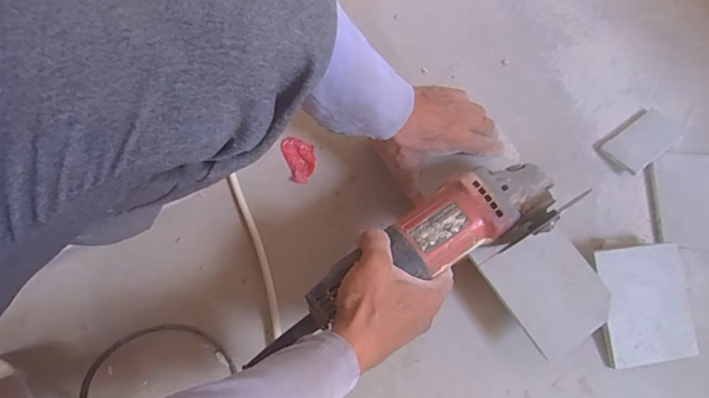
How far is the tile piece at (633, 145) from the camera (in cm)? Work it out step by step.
Edges: (613, 164), (669, 117)
Actual size ≈ 9.1 cm
Size in the image = √((669 − 613)² + (164 − 117)²) = 73 px
Focal length ≈ 470 px
Distance from the camera = focal length × actual size / size in the image = 470 × 9.1 / 73 = 58.6 cm
